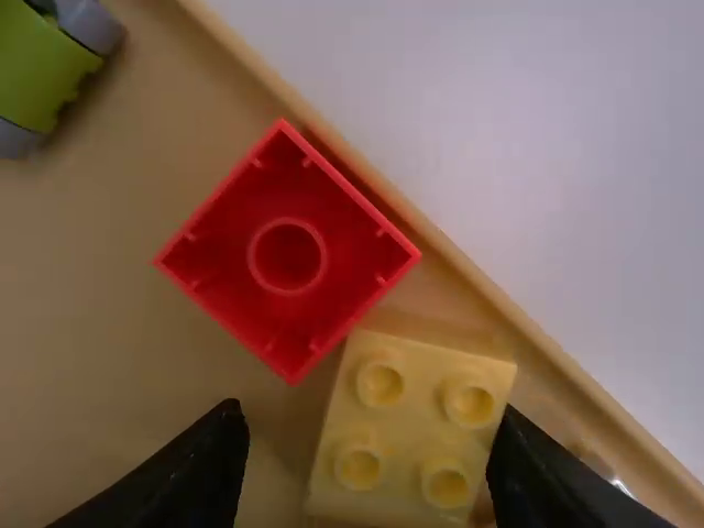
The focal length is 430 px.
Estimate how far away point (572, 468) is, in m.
0.064
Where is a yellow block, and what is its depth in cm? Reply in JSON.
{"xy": [414, 429], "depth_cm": 7.5}
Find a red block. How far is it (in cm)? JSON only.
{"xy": [287, 255], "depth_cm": 7.7}
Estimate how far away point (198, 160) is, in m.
0.090
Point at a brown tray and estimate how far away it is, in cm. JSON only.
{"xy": [132, 330], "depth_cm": 9.6}
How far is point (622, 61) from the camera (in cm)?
9.1
